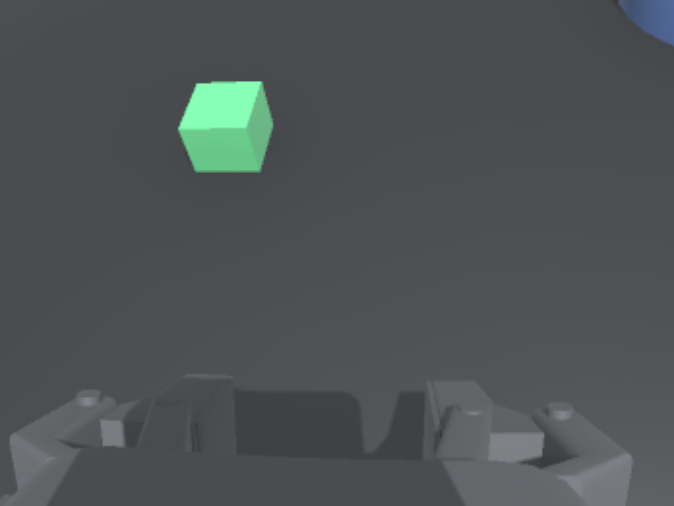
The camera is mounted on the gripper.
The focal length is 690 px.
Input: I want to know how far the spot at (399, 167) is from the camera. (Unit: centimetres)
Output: approx. 20.8 cm
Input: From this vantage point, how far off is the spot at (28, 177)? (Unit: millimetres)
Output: approx. 231 mm
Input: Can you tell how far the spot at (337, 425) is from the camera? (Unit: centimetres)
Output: approx. 16.3 cm
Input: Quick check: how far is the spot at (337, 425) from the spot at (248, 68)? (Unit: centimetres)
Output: approx. 14.2 cm
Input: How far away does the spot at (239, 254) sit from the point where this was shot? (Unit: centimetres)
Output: approx. 19.7 cm
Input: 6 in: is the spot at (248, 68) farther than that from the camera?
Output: yes
